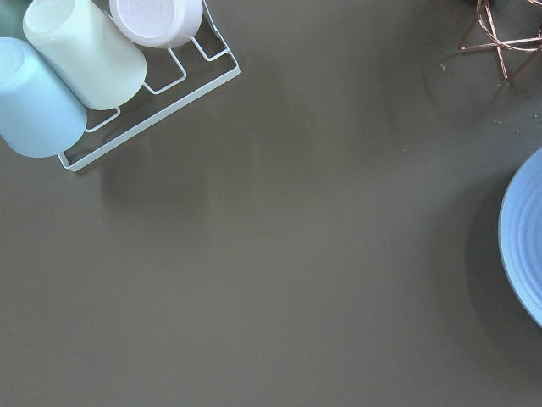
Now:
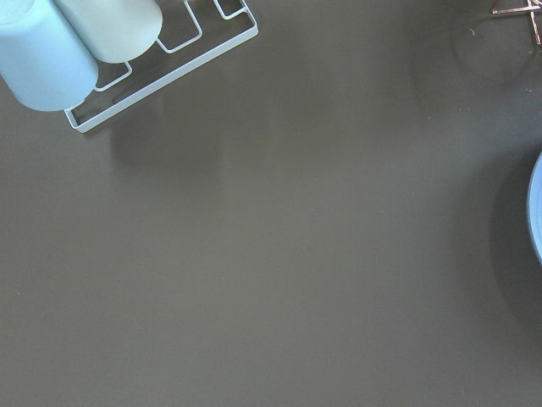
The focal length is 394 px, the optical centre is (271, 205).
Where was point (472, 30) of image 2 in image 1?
[442, 66]
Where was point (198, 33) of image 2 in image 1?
[183, 75]
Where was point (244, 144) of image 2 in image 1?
[229, 179]
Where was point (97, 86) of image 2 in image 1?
[88, 128]
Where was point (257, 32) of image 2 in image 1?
[239, 72]
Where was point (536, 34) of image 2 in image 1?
[502, 67]
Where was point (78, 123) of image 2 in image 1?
[70, 163]
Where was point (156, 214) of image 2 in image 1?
[145, 249]
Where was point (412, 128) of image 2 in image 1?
[389, 160]
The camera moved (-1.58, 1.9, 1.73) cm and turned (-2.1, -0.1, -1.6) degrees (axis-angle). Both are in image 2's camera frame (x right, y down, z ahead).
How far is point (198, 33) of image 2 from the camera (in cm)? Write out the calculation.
In image 1: (183, 75)
Lens distortion: small
Corrected for the turn = (183, 75) rotated by (2.1, 0.1, 1.6) degrees = (186, 56)
Parallax in y = 56 - 33 = 23 px
Pixels from centre = 56 - 205 = -149 px
Depth = (focal length * move down - pixels from centre * move ahead) / parallax = (394 * 1.9 - (-149) * 1.73) / 23 = (748.6 - (-257.77)) / 23 = 1006.37 / 23 = 43.8 cm
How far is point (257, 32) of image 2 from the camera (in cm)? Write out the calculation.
In image 1: (239, 72)
Lens distortion: small
Corrected for the turn = (239, 72) rotated by (2.1, 0.1, 1.6) degrees = (243, 55)
Parallax in y = 55 - 32 = 23 px
Pixels from centre = 55 - 205 = -150 px
Depth = (focal length * move down - pixels from centre * move ahead) / parallax = (394 * 1.9 - (-150) * 1.73) / 23 = (748.6 - (-259.5)) / 23 = 1008.1 / 23 = 43.8 cm
